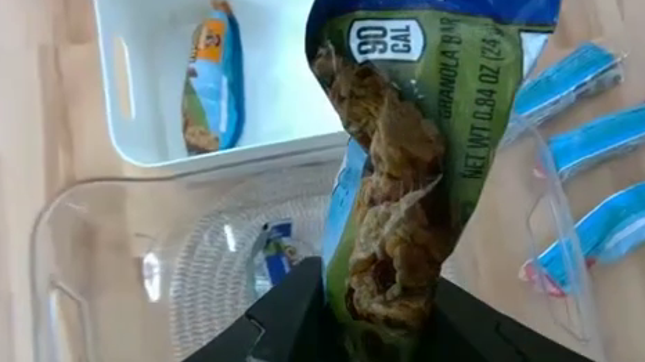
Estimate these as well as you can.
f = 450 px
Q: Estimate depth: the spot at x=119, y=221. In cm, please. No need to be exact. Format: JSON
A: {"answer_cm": 32}
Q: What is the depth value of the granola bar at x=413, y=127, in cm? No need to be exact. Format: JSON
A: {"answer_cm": 7}
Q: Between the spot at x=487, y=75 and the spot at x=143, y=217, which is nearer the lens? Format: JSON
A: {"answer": "spot at x=487, y=75"}
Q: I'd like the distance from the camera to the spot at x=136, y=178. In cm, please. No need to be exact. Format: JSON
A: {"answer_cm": 33}
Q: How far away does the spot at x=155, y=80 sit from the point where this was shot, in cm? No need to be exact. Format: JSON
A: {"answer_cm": 31}
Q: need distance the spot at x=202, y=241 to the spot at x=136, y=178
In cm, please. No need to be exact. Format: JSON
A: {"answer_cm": 7}
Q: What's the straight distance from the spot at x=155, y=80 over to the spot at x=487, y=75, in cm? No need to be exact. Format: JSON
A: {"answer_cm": 28}
